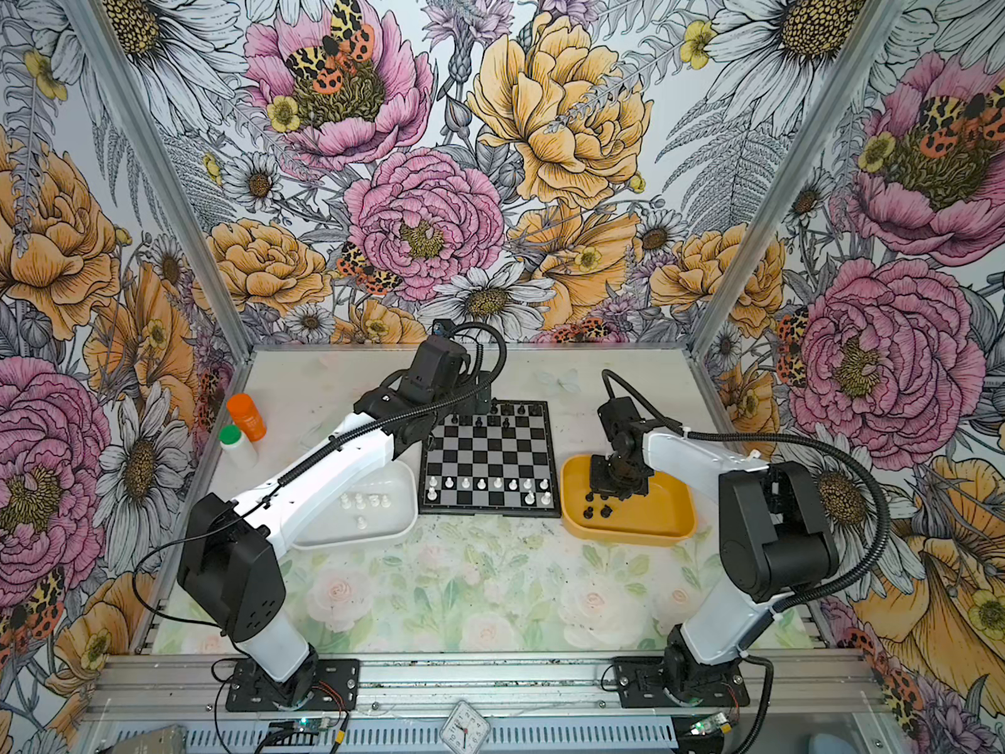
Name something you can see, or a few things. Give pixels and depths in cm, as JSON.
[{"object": "orange capped bottle", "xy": [243, 408], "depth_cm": 99.3}, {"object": "green capped white bottle", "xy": [241, 450], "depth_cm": 95.1}, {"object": "aluminium front rail", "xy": [852, 684], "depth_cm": 77.1}, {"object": "black white chess board", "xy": [499, 462], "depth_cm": 100.3}, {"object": "small white clock", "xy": [464, 724], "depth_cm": 70.0}]
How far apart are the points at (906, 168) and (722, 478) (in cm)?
60.8
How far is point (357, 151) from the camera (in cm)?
91.6
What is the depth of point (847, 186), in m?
0.82
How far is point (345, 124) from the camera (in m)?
0.88
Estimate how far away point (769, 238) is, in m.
1.01
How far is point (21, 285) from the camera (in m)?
0.63
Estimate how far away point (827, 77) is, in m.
0.82
